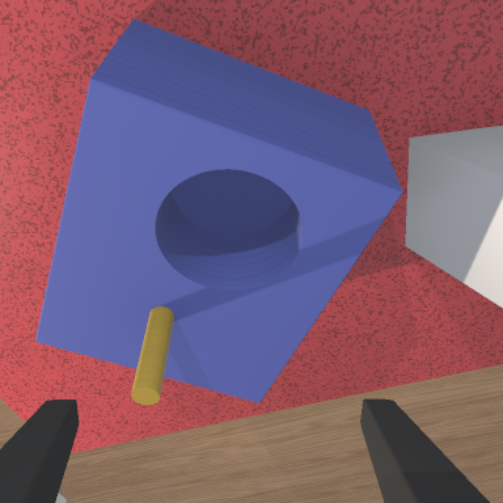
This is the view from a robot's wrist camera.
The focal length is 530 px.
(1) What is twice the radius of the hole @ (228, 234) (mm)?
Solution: About 48 mm
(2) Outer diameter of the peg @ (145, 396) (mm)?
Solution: About 9 mm
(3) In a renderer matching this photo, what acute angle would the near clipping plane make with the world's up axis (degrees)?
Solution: About 52°
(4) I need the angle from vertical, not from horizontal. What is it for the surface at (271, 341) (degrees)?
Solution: About 90°
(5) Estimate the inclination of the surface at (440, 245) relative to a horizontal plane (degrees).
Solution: About 59°
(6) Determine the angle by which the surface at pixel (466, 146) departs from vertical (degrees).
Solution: About 0°
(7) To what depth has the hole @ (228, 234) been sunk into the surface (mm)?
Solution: About 33 mm
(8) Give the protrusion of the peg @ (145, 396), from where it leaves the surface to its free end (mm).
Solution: About 36 mm
